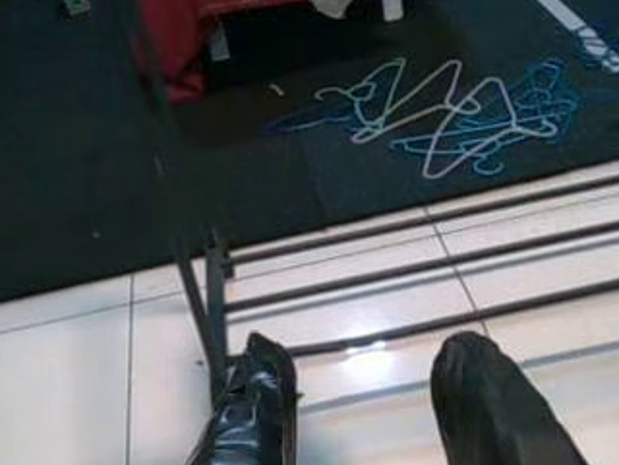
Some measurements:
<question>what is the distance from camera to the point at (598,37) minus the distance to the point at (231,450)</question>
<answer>1.647 meters.</answer>
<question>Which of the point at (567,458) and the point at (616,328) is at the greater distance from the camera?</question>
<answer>The point at (616,328).</answer>
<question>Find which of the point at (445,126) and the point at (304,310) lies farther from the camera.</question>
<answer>The point at (445,126).</answer>
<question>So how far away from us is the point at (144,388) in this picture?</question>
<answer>1.119 meters.</answer>
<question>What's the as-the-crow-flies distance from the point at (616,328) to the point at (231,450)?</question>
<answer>1.083 meters.</answer>
